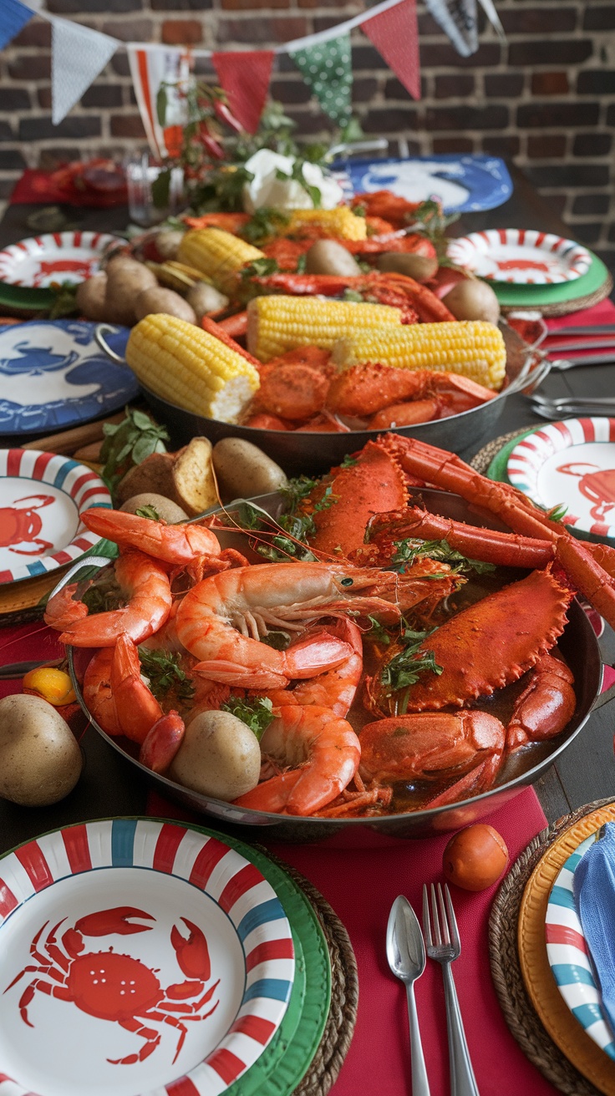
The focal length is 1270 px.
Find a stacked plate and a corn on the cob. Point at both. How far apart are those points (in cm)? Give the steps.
Stacked plate: pixel (534, 269), depth ~ 158.3 cm
Corn on the cob: pixel (429, 348), depth ~ 122.2 cm
Gap across the image ~ 22.6 cm
Depth gap = 158.3 - 122.2 = 36.1 cm
Straight-line distance = sqrt(gap across the image**2 + depth gap**2) = sqrt(22.6**2 + 36.1**2) = 42.6 cm
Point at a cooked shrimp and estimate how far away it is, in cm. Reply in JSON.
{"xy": [277, 605], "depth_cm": 95.9}
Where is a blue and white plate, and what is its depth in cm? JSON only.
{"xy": [432, 180], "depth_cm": 190.5}
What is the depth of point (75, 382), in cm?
133.3
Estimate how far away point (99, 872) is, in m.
0.82
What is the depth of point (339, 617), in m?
0.96
